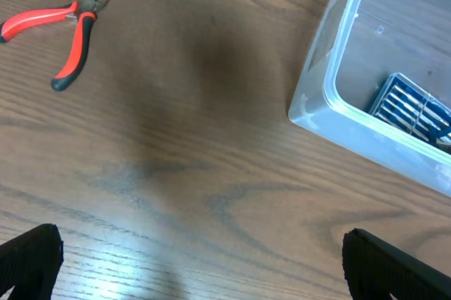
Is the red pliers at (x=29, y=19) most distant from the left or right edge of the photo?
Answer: right
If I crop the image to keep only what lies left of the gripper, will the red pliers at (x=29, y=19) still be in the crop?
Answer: yes
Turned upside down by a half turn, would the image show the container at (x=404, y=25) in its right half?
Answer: no
